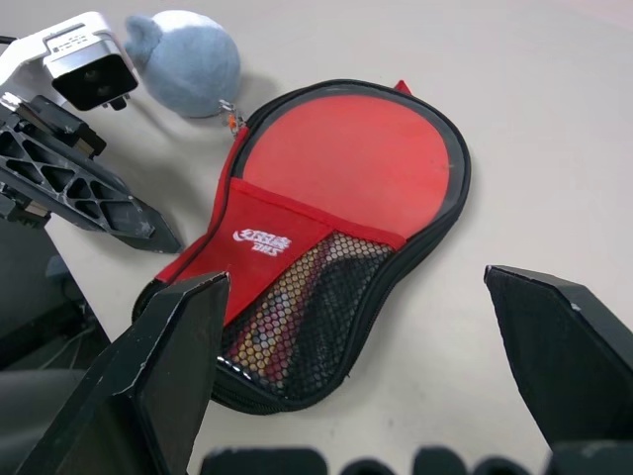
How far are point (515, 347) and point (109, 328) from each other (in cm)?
21.9

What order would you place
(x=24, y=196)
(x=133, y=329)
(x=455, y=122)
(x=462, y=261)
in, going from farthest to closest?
(x=455, y=122) → (x=462, y=261) → (x=24, y=196) → (x=133, y=329)

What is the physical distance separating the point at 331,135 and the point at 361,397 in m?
0.19

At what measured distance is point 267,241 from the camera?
253 mm

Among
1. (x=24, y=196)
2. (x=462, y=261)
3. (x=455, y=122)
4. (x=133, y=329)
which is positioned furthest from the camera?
(x=455, y=122)

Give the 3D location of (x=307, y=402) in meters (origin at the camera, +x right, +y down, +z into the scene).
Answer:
(-0.003, 0.086, 0.203)

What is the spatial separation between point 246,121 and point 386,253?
162 millimetres

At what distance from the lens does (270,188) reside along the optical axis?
27.7 cm

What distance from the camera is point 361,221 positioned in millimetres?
261

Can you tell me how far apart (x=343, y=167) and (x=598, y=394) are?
0.779ft

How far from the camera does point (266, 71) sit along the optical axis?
0.34m

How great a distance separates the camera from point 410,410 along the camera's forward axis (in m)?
0.20

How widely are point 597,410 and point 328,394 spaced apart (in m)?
0.16

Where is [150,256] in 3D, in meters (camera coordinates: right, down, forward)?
(-0.106, 0.013, 0.256)

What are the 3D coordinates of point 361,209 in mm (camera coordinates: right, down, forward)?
(34, -19, 267)

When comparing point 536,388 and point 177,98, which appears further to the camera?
point 177,98

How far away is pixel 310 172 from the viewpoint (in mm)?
285

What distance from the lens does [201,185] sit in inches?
11.30

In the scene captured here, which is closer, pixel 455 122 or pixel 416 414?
pixel 416 414

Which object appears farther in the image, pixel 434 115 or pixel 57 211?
pixel 434 115

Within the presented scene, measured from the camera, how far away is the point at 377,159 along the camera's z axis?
11.41 inches

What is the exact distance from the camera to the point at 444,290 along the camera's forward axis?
0.783 feet

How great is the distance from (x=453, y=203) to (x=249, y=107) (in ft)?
0.59
